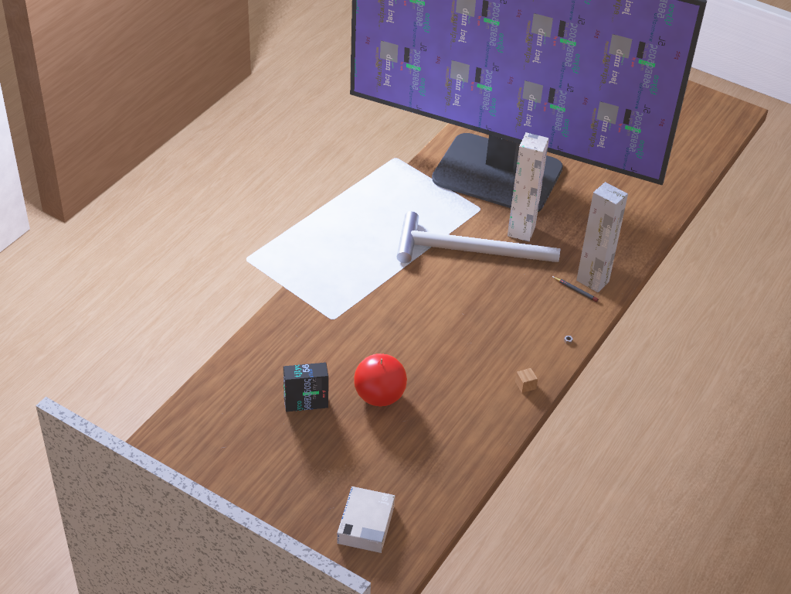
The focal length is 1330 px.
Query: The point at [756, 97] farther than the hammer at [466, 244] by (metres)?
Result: 1.67
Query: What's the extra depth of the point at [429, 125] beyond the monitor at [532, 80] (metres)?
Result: 1.51
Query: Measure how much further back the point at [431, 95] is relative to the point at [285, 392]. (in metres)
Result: 0.40
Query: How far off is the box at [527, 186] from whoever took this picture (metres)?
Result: 2.33
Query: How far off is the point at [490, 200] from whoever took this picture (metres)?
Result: 2.49
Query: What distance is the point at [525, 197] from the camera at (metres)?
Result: 2.35
